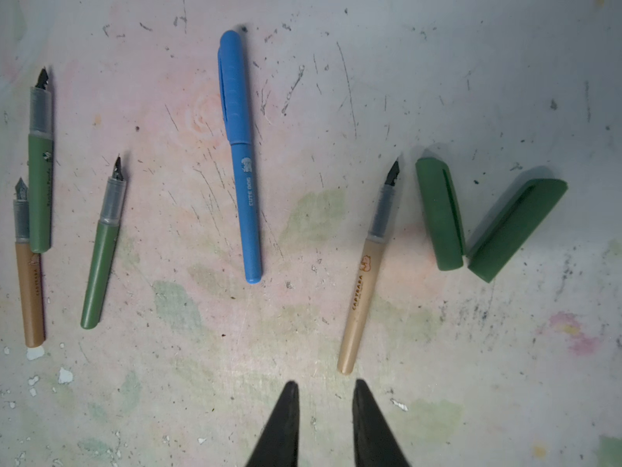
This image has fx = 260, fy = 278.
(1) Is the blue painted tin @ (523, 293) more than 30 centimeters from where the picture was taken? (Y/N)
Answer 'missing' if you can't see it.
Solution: missing
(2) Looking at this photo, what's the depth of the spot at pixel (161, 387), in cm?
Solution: 20.0 centimeters
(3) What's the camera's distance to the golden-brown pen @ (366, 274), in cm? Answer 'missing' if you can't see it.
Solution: 15.0 centimeters
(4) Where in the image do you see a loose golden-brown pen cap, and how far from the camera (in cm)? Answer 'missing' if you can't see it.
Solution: missing
